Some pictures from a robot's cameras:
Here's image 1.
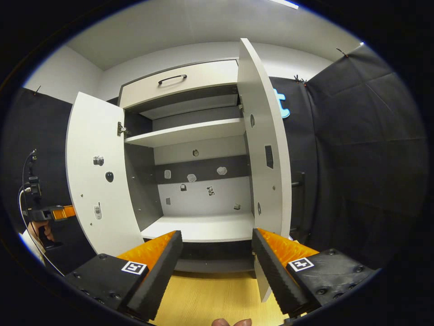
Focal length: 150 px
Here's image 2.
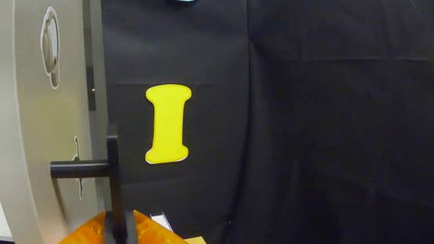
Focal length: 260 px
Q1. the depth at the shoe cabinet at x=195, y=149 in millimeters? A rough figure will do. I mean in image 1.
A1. 632

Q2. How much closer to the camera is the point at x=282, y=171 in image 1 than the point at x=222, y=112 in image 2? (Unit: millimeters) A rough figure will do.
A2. 675

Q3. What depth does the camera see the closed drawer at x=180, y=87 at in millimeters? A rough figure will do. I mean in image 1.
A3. 369

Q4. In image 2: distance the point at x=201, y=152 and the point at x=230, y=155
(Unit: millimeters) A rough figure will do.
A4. 116

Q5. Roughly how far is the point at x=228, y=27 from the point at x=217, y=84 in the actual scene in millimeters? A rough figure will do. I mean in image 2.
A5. 221

